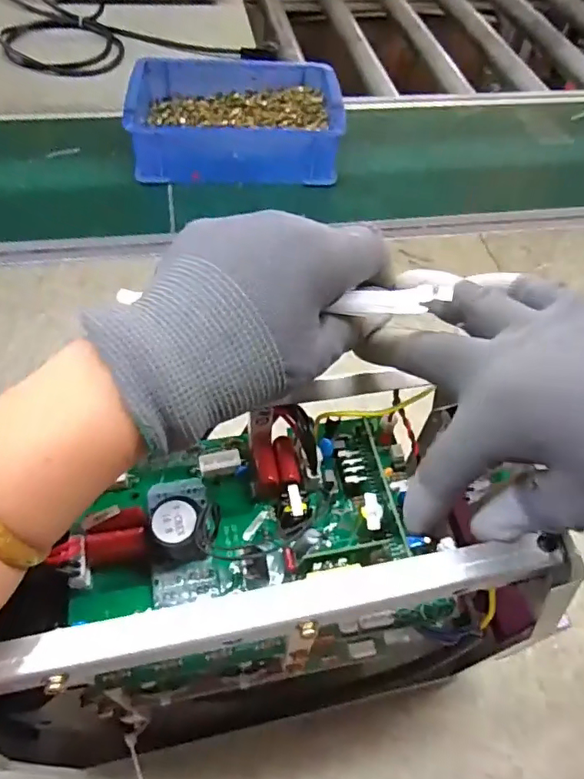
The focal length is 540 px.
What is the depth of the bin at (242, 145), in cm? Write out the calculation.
Edges: (122, 119), (346, 123)
Real span ≈ 33.1 cm
Apparent span = sqrt((346 - 122)^2 + (123 - 119)^2) = 224 px
Depth = focal length * real span / apparent span = 540 * 33.1 / 224 = 79.8 cm
